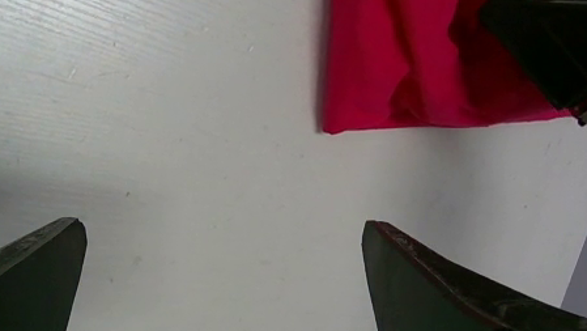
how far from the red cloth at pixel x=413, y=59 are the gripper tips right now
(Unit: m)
0.242

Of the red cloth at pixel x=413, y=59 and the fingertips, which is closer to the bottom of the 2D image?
the fingertips

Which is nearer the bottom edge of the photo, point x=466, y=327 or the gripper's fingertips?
point x=466, y=327

